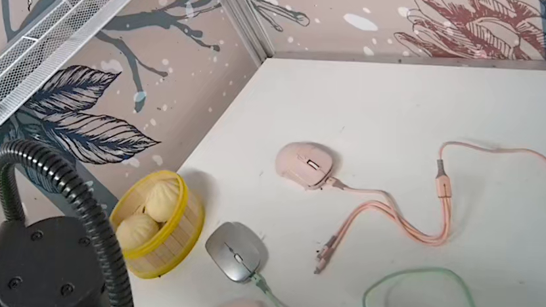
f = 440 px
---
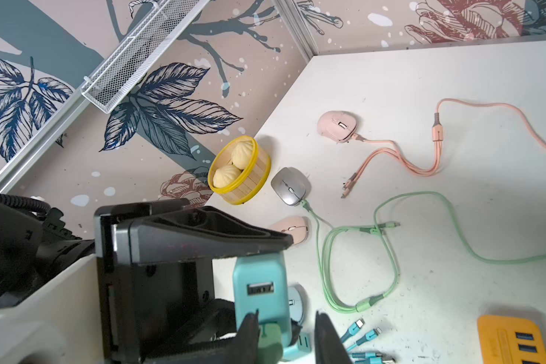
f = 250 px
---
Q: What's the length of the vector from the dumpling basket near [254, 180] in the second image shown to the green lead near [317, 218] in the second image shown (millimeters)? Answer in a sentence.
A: The green lead near [317, 218] in the second image shown lies at a distance from the dumpling basket near [254, 180] in the second image shown of about 198 mm.
